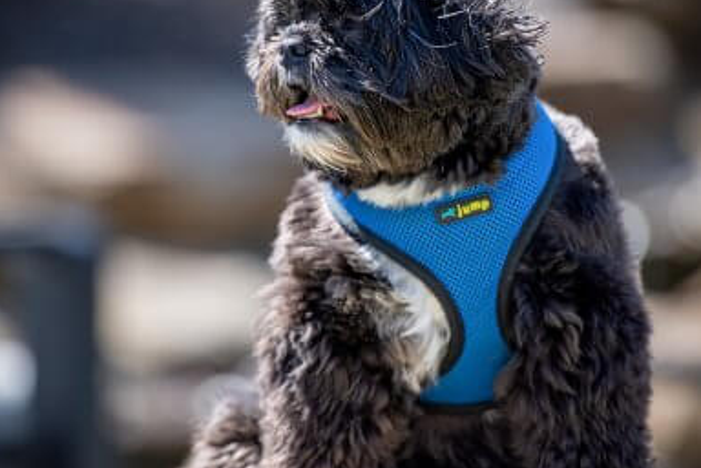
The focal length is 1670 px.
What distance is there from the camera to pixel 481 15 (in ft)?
10.7

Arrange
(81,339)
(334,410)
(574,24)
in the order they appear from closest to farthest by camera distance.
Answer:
(334,410)
(81,339)
(574,24)

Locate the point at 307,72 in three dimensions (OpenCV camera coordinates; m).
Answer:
(-0.08, -0.31, 3.19)

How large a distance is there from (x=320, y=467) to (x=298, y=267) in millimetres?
419

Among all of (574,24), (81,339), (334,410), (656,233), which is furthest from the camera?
(574,24)

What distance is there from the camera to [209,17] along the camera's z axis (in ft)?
57.2

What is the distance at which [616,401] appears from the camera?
11.2 feet

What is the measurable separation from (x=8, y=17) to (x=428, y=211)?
14.2 meters

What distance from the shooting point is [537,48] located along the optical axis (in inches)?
133

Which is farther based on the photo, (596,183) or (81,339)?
(81,339)

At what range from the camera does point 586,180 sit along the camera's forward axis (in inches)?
140

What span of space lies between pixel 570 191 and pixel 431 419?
1.85 ft

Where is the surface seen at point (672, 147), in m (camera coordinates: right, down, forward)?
(2.84, -0.77, 14.73)

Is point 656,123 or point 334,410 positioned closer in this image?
point 334,410

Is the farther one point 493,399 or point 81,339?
point 81,339

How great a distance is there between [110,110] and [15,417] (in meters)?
7.81

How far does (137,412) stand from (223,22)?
274 inches

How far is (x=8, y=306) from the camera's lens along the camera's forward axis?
43.3 ft

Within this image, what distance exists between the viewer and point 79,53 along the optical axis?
1653cm

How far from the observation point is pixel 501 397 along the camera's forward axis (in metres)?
3.43

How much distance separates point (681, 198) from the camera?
13225mm

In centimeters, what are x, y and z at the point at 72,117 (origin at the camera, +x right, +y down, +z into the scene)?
(-248, -103, 1477)

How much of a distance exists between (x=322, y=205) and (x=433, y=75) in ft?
1.59
